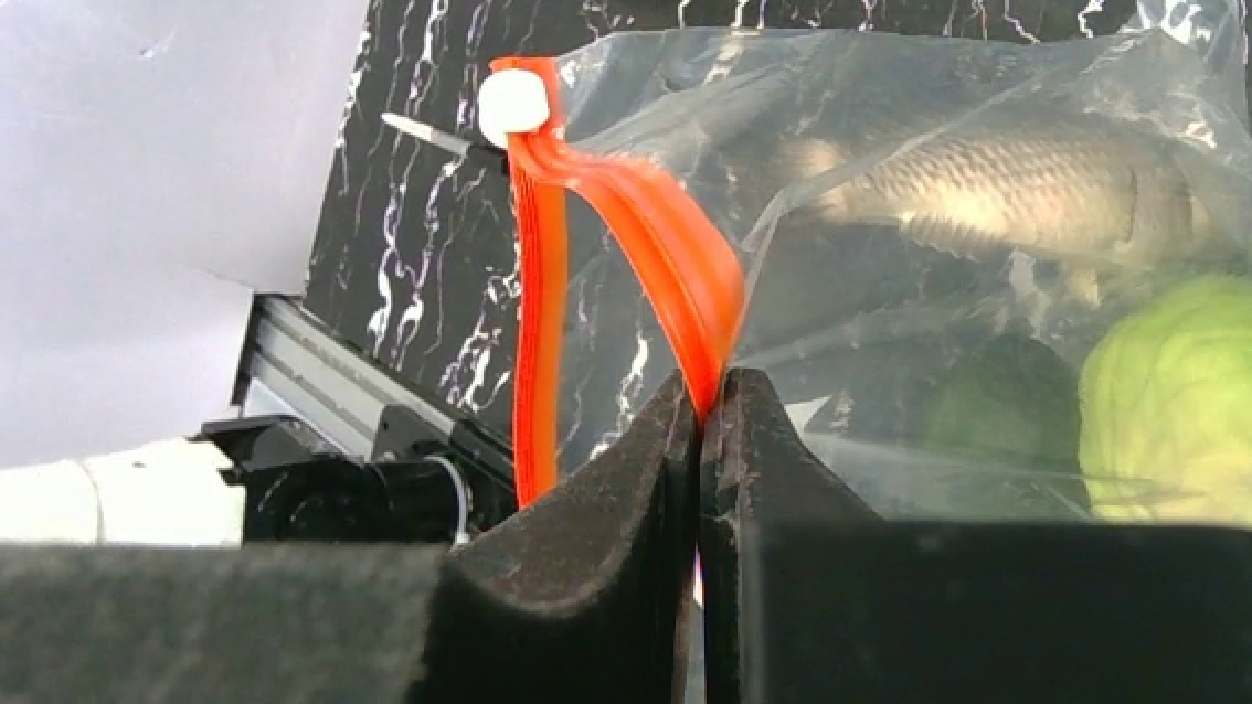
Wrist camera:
### What would you say the width of the grey fish at x=1060, y=188 is?
A) 6 centimetres
B) 3 centimetres
A) 6 centimetres

### Looking at this picture, how long is the grey fish at x=1060, y=188?
A) 7 centimetres
B) 14 centimetres
B) 14 centimetres

### depth of the grey fish at x=1060, y=188
A) 54 centimetres
B) 26 centimetres
C) 77 centimetres
D) 37 centimetres
D) 37 centimetres

